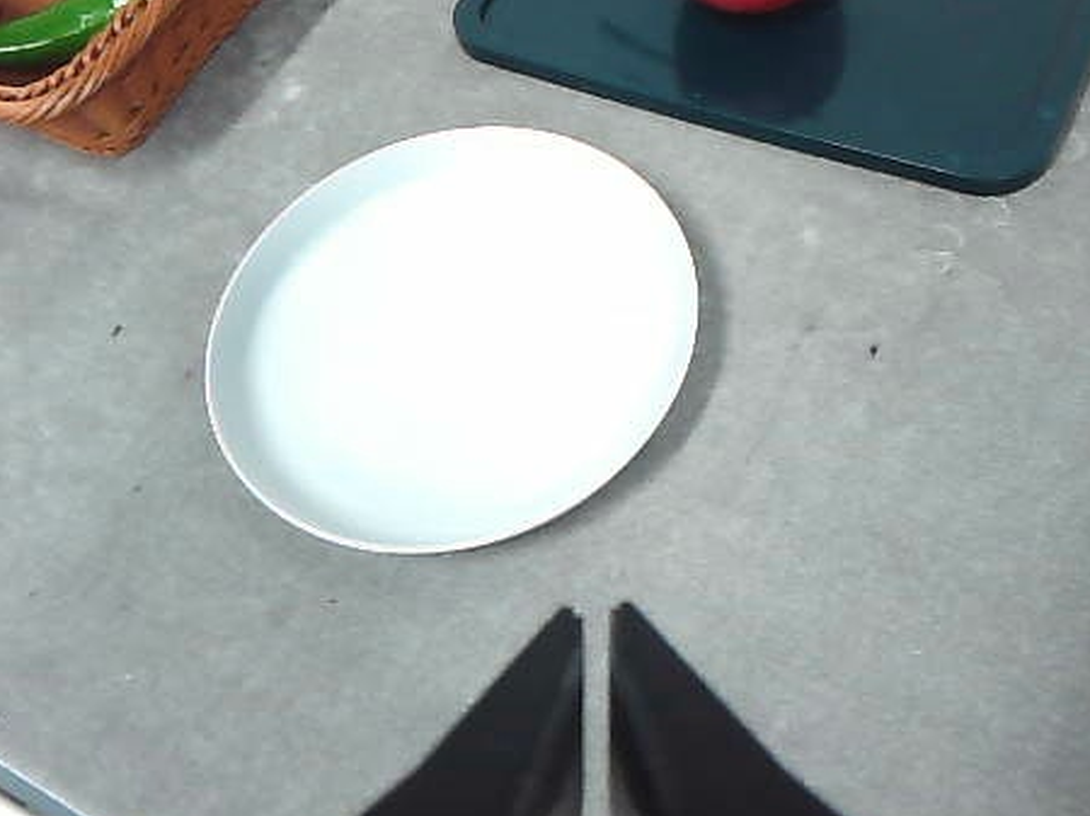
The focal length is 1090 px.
true width of the white plate - 18.4 centimeters
lens-to-white plate distance - 41.5 centimeters
